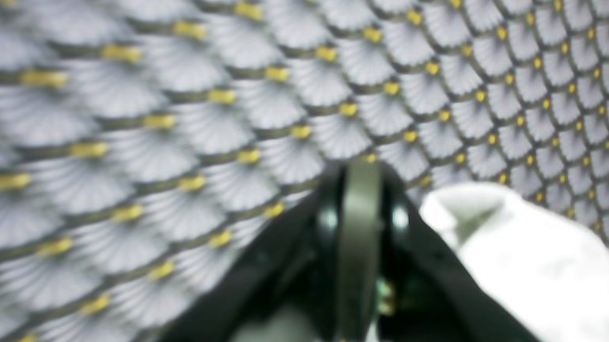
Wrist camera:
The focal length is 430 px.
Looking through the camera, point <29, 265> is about 159 millimeters away.
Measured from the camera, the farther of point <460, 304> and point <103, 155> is point <103, 155>.
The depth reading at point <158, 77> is 174 millimeters.
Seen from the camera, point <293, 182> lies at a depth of 194 millimeters.
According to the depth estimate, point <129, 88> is 170 millimeters from the camera.
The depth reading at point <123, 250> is 170 millimeters.
